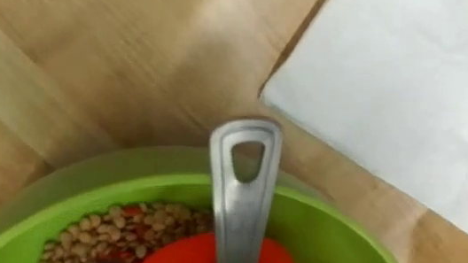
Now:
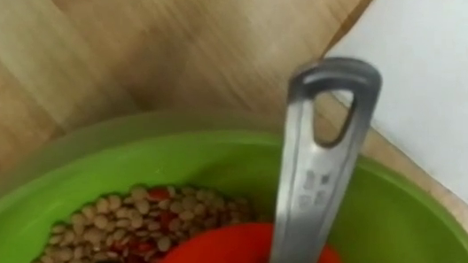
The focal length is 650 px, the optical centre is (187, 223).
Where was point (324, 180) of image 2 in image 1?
[249, 207]
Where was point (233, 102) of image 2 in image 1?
[192, 126]
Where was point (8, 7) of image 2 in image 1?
out of view
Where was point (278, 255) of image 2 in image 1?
out of view
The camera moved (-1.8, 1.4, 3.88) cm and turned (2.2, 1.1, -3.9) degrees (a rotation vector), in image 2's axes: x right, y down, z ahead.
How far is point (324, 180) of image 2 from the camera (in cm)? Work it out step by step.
In image 1: (249, 207)
Lens distortion: small
With the camera's turn undone = (249, 207) rotated by (-2.2, -1.1, 3.9) degrees = (237, 236)
Shift in x = 237 - 324 = -87 px
Pixels from centre = 237 - 187 = 50 px
Depth = (focal length * move right - pixels from centre * move ahead) / shift = (650 * (-1.8) - 50 * 3.88) / (-87) = (-1170 - 194) / (-87) = -1364 / (-87) = 15.7 cm
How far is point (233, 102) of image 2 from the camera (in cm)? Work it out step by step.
In image 1: (192, 126)
Lens distortion: small
With the camera's turn undone = (192, 126) rotated by (-2.2, -1.1, 3.9) degrees = (185, 152)
Shift in y = 152 - 102 = 50 px
Pixels from centre = 152 - 223 = -71 px
Depth = (focal length * move down - pixels from centre * move ahead) / shift = (650 * 1.4 - (-71) * 3.88) / 50 = (910 - (-275.48)) / 50 = 1185.48 / 50 = 23.7 cm
